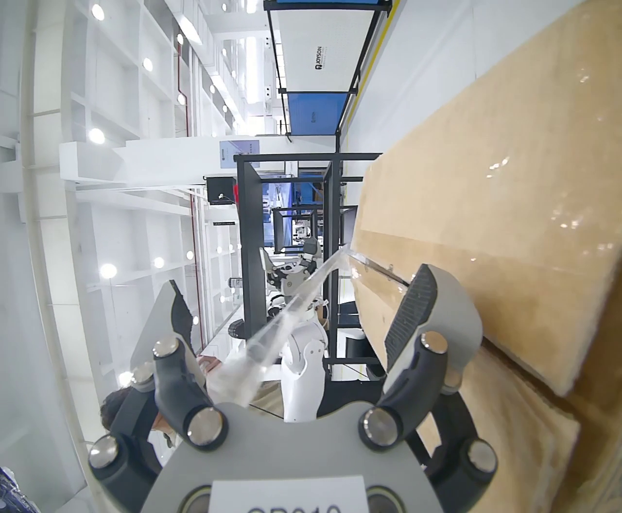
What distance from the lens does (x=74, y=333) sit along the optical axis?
2.770 metres

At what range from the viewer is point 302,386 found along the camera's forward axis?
484 mm

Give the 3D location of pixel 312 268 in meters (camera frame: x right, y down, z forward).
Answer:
(0.020, 0.037, 0.510)

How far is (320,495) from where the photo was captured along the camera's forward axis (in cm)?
5.0

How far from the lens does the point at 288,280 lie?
489mm

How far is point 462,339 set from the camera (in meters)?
0.072

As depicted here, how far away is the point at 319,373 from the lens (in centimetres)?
49.4

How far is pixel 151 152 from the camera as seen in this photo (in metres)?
3.135

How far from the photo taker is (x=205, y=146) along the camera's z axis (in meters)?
3.096

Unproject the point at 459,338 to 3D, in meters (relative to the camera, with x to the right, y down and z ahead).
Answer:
(0.050, 0.028, 0.072)

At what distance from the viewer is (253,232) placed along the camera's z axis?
0.882 metres

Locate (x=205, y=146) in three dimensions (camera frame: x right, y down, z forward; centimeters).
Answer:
(-130.3, -140.8, 309.6)
